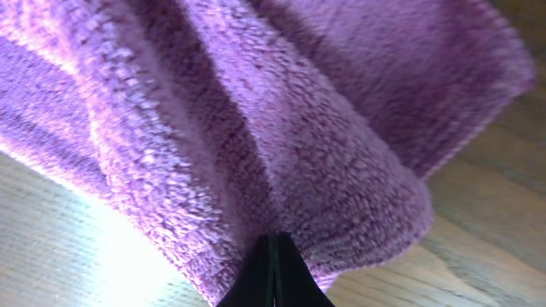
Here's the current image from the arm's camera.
How far does the camera sit from the spot at (82,79)?
roughly 7.8 centimetres
depth of the spot at (104,267) relative to the spot at (287,141), how much more
roughly 3.7 centimetres
distance the spot at (280,229) and the spot at (104,267)
roughly 8.9 centimetres
